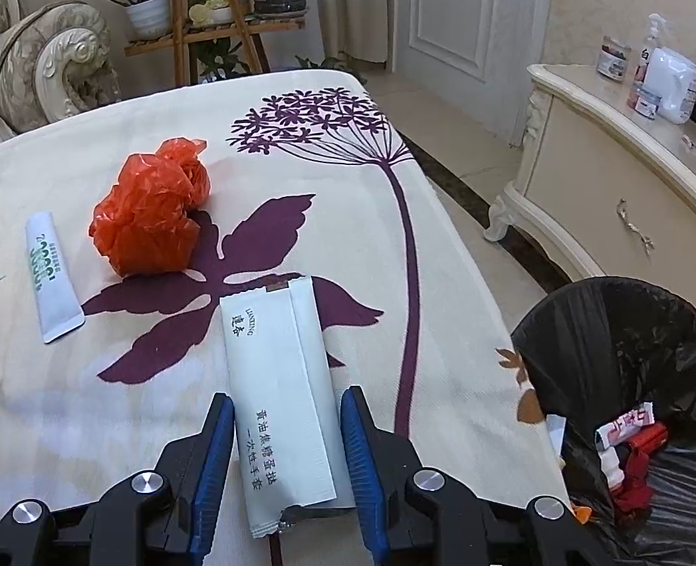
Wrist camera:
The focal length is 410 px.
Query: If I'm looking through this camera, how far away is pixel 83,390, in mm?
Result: 133 mm
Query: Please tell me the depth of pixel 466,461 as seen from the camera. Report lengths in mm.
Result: 121 mm
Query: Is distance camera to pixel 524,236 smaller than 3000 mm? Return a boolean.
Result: true
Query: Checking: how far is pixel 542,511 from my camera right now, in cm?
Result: 6.6 cm
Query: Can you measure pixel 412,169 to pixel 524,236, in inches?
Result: 40.5 in
